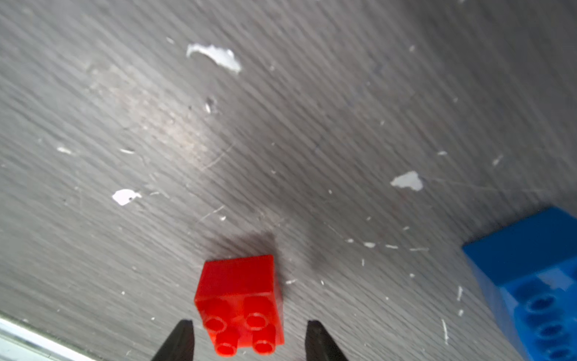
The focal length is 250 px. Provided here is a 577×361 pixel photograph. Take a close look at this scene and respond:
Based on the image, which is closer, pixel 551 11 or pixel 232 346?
pixel 551 11

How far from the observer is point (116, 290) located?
0.364 feet

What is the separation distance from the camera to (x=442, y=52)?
75mm

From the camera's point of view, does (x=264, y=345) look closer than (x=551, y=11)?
No

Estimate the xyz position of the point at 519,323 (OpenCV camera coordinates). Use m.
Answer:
(0.081, 0.048, 0.097)

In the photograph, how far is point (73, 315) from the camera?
11.9cm

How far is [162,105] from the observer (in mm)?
75

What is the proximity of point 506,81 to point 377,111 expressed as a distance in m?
0.035

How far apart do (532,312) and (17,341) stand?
0.252 m

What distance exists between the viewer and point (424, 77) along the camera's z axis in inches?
3.03

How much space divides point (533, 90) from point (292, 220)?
8.0 centimetres

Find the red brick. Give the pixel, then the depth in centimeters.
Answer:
(240, 289), 9.2 centimeters

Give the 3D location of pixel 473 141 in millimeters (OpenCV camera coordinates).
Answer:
(58, -11, 87)

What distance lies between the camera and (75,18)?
64mm

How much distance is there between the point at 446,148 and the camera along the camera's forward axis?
0.087 metres

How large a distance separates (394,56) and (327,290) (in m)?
0.090

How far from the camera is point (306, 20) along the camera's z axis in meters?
0.068

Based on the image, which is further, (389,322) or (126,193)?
(389,322)
